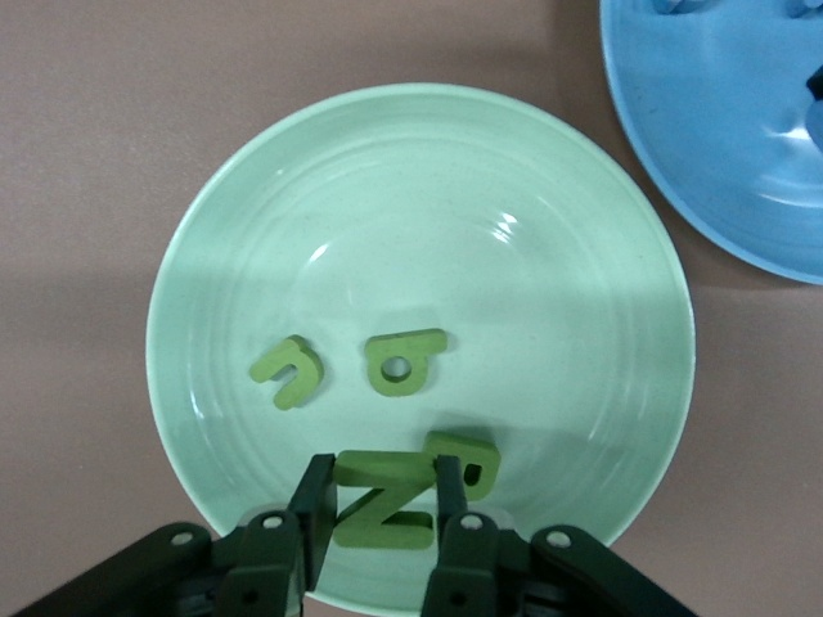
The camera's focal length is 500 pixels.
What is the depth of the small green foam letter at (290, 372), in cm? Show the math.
Physical span ≈ 2.4 cm
Edges: (270, 349), (309, 395)
Apparent span = √((309 − 270)² + (395 − 349)²) = 60 px
Depth = focal length × physical span / apparent span = 500 × 2.4 / 60 = 20.0 cm
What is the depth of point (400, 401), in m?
0.20
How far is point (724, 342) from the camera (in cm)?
20.5
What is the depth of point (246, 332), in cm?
19.7
